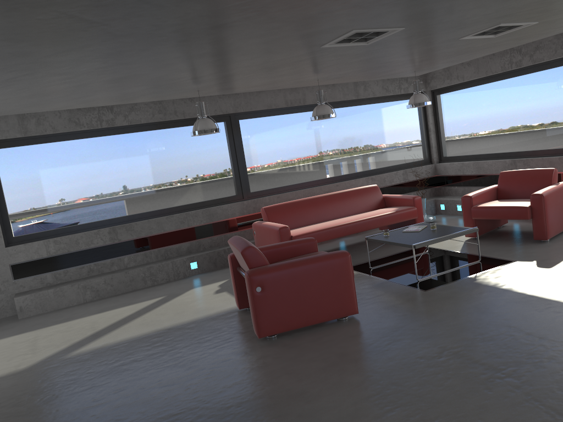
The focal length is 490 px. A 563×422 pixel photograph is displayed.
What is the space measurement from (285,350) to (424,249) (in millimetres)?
3557

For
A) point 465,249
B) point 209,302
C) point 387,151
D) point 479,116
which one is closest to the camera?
point 209,302

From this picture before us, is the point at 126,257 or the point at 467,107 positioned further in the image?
the point at 467,107

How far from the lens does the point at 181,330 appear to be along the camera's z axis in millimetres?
5193

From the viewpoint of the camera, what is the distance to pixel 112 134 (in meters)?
7.45

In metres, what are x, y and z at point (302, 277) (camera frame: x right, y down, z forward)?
(0.20, 0.62, 4.56)

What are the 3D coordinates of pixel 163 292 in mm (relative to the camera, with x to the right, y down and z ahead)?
(-1667, 1154, 6892)

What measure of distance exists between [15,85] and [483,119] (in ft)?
25.3

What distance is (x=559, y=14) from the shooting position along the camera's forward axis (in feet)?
16.1

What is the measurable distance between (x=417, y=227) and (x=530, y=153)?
3161 mm

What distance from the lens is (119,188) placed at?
7585 mm

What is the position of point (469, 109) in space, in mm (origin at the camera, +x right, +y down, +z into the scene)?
(3563, -1935, 9253)

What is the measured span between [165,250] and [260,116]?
2814 mm

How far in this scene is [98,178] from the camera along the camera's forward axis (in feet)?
24.4

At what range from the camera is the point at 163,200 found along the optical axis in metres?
7.88

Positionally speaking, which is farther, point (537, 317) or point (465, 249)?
point (465, 249)

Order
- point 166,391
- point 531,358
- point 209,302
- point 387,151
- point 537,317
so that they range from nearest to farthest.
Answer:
point 531,358
point 166,391
point 537,317
point 209,302
point 387,151

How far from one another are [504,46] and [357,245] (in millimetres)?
3604

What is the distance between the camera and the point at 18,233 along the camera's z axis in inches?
276

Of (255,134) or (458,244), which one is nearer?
(458,244)

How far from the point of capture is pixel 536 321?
160 inches

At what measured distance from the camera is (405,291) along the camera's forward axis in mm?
5342

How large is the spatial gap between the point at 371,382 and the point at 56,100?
4.43m
